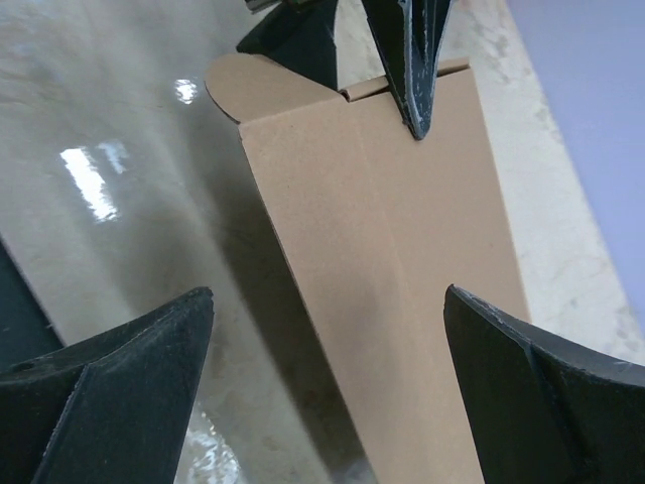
Comparing how far the surface at (399,336) and the surface at (150,229) are from the camera, the nearer is the surface at (399,336).
Of the two, the surface at (528,468) and the surface at (264,293), the farther is the surface at (264,293).
In the real scene, the surface at (432,368) and the surface at (264,293) are separated by 0.123 m, point to point.
Checking the surface at (186,286) against the surface at (220,48), the one with less depth is the surface at (186,286).
